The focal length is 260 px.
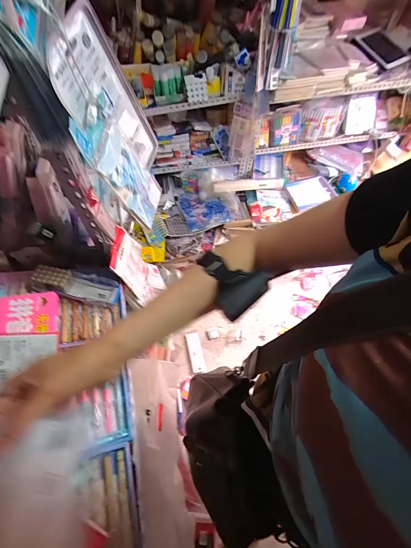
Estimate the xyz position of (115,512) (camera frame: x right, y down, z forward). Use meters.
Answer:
(-0.131, 0.347, 0.377)

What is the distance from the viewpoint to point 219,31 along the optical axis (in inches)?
34.42

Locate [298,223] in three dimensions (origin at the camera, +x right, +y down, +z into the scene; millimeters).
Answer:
(107, -58, 298)

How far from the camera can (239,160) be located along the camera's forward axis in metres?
1.35

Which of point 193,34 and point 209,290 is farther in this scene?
point 193,34

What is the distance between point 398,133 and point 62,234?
5.960 ft

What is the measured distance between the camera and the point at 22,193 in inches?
20.53

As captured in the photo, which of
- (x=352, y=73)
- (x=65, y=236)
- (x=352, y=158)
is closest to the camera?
(x=65, y=236)

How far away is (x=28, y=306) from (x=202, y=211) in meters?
0.98

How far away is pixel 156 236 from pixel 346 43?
1306mm

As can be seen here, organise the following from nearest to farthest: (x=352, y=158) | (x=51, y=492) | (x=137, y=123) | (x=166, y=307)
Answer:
(x=51, y=492), (x=166, y=307), (x=137, y=123), (x=352, y=158)

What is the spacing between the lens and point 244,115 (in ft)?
3.62

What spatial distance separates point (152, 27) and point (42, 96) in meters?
0.93

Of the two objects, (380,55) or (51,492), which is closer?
(51,492)

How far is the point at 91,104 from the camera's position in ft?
0.92

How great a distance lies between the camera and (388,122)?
149.7 cm

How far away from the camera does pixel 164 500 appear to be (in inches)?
20.03

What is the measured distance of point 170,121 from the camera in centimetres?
121.4

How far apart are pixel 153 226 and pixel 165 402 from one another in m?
0.81

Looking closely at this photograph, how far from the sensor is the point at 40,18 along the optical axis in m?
0.24

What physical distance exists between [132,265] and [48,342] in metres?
0.23

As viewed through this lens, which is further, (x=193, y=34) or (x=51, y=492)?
(x=193, y=34)

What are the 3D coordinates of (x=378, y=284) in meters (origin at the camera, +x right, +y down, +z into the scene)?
(0.119, 0.007, 0.178)
